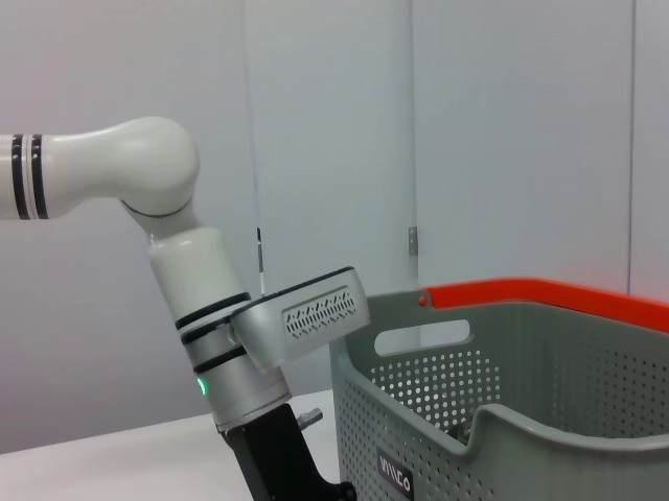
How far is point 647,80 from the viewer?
56.6 centimetres

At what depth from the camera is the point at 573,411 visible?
0.648 m

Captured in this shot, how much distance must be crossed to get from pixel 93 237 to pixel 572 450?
2.409ft

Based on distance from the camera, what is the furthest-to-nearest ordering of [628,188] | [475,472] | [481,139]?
1. [481,139]
2. [628,188]
3. [475,472]

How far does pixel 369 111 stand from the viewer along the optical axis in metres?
0.940

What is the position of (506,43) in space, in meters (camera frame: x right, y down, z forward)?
(0.191, -0.242, 0.735)

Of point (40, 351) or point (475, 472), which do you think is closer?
point (475, 472)

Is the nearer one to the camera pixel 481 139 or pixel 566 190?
pixel 566 190

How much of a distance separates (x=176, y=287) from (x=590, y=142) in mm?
425

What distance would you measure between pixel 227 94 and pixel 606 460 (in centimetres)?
73.1

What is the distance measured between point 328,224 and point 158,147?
510 millimetres

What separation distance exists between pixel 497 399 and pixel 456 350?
0.244ft

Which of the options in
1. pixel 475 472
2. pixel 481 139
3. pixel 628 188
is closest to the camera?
pixel 475 472

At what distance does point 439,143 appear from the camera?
885 millimetres

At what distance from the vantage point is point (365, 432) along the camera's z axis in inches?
19.98

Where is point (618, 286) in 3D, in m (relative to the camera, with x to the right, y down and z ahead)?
(0.267, 0.032, 0.616)

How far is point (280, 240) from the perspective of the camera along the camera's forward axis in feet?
3.109

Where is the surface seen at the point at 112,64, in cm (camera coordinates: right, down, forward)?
(-30.1, -24.9, 84.1)

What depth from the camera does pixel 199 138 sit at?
890mm

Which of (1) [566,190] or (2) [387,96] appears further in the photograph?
(2) [387,96]

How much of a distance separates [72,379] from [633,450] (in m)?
0.789

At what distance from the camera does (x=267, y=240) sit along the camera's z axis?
3.094 ft

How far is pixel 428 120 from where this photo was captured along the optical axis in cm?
90.5
